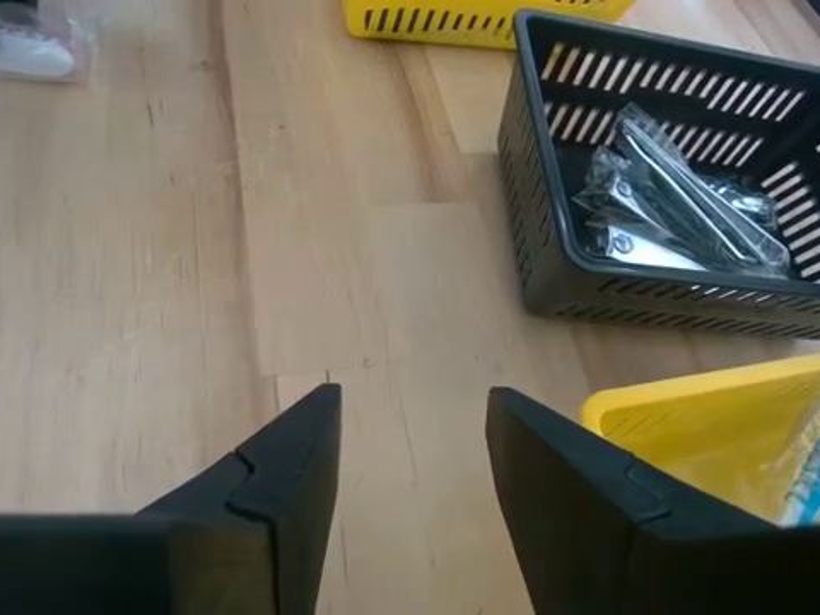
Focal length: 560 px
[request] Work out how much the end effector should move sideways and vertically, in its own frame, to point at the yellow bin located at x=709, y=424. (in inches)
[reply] The gripper should go 3.4 in to the right and 1.2 in down.
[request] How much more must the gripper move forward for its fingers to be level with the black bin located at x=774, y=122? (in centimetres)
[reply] About 15.6 cm along the axis.
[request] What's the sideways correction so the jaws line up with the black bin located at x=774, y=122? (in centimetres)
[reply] Something like 16.2 cm to the right.
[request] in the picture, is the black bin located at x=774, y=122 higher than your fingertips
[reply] Yes.
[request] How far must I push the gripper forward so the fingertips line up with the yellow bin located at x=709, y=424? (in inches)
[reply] Around 1.7 in forward.
